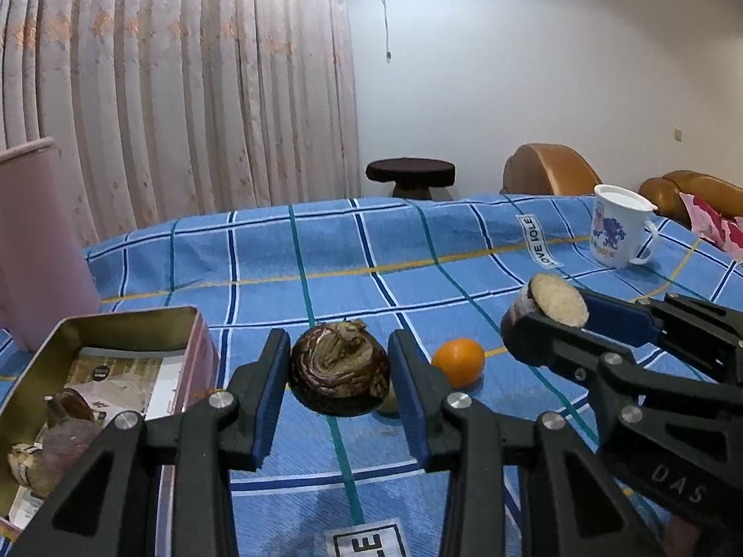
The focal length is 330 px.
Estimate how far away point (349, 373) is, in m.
0.106
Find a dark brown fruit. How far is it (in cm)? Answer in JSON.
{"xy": [337, 364], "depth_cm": 10.8}
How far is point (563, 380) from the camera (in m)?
0.185
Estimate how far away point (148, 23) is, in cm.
81.0
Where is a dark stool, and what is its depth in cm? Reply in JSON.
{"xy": [413, 176], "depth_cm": 199.4}
